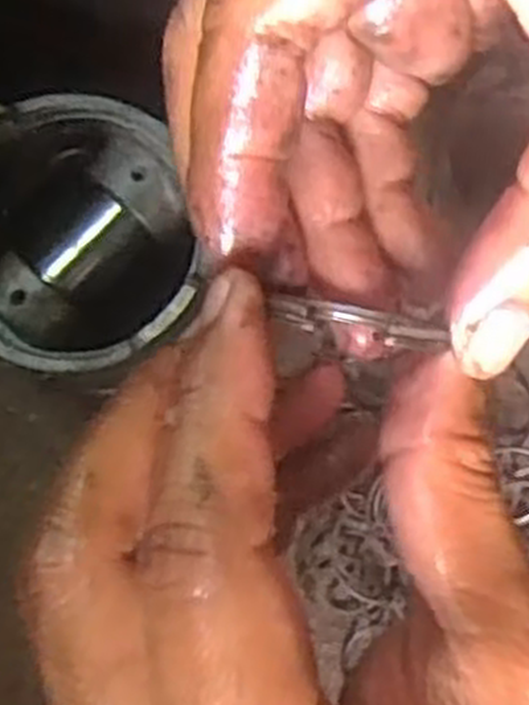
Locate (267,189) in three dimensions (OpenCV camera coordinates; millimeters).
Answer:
(1, -26, 168)

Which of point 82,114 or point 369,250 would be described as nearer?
point 369,250

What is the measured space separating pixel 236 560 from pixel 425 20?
0.11 meters

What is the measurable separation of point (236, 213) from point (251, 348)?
0.078 ft

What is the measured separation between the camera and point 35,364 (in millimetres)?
336

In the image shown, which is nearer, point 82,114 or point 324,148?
point 324,148

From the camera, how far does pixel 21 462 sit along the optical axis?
1.344 ft

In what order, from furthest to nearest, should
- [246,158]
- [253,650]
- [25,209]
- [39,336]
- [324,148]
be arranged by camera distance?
[25,209] > [39,336] > [324,148] > [246,158] > [253,650]

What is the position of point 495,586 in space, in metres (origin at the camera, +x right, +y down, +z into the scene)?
(0.037, 0.037, 0.168)

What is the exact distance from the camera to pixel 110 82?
1.368 ft

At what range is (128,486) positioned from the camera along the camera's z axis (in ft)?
0.53

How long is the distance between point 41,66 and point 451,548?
1.010 ft

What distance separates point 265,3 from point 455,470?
0.266 feet

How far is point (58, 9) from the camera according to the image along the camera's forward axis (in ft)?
1.27

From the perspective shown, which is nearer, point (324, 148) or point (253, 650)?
point (253, 650)

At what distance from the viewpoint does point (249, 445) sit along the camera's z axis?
15.1 cm

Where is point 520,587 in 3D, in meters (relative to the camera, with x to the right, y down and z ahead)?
(0.041, 0.038, 0.168)

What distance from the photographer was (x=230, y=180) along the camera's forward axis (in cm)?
16.4

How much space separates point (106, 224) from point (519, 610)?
0.776ft

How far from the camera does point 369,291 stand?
0.634ft

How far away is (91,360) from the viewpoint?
33.6cm

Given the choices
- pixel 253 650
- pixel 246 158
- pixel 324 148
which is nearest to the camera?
pixel 253 650
